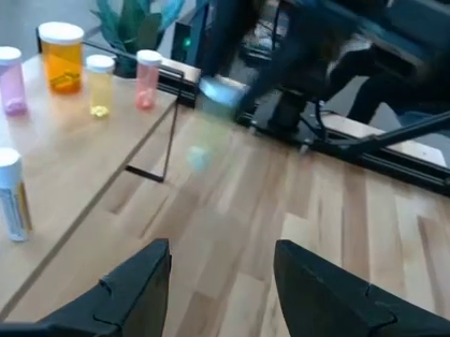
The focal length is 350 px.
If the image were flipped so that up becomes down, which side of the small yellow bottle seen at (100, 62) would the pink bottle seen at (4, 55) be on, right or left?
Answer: left
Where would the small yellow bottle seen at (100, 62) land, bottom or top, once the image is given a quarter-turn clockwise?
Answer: top
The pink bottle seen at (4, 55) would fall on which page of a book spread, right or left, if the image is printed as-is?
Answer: left
